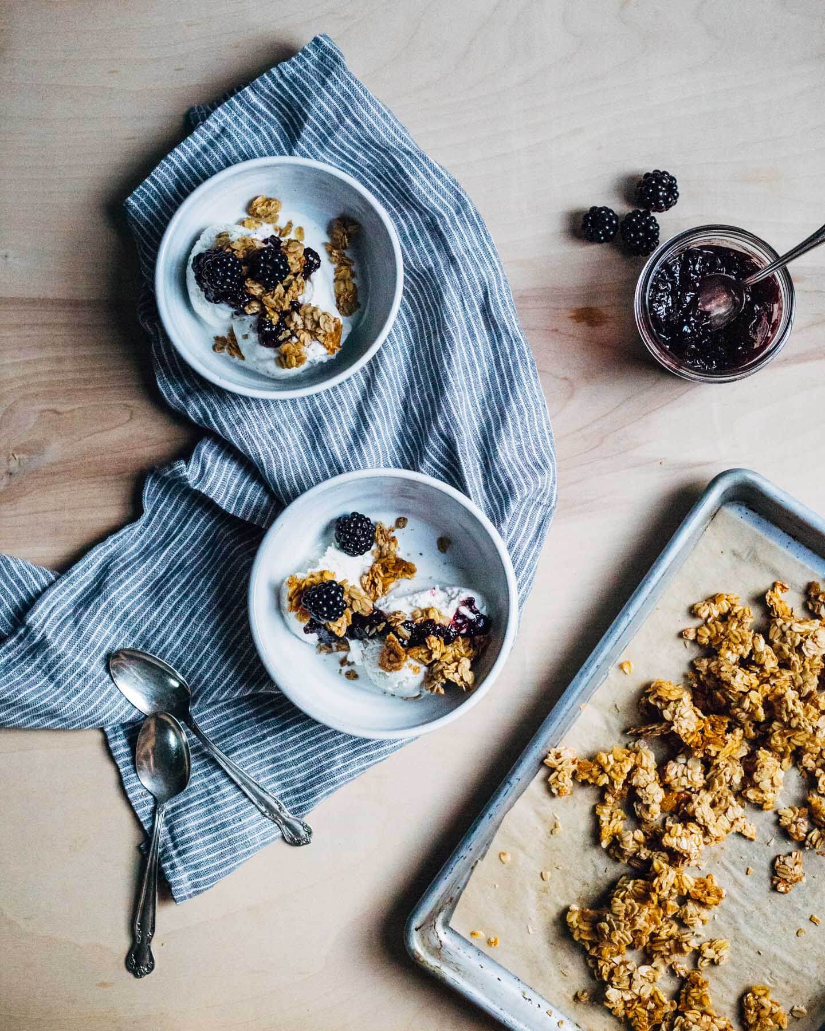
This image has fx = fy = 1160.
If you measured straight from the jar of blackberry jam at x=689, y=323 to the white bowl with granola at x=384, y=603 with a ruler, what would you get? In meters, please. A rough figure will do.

0.23 metres

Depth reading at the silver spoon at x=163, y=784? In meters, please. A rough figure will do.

0.65 metres

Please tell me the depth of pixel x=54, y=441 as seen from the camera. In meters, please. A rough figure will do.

0.67 metres

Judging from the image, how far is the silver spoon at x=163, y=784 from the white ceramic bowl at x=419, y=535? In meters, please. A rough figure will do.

0.20 metres

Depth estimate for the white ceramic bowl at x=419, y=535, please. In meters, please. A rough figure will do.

0.65 metres

